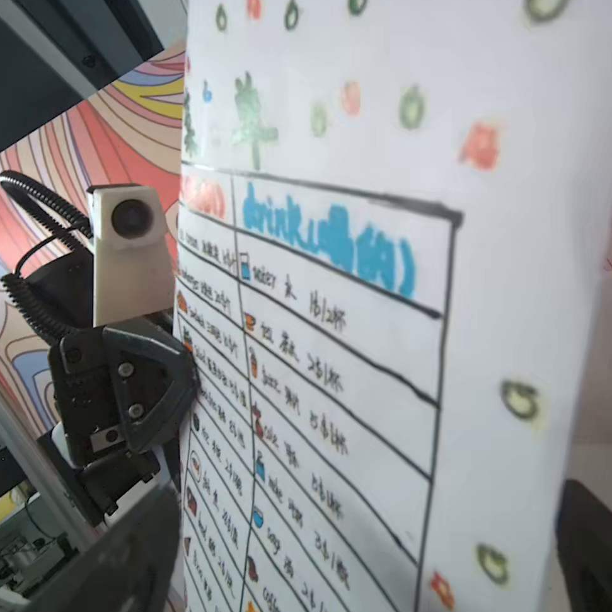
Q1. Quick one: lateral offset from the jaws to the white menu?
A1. 0.007 metres right.

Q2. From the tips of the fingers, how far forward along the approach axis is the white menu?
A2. 0.014 metres.

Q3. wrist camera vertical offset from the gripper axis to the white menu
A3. 0.089 metres up.

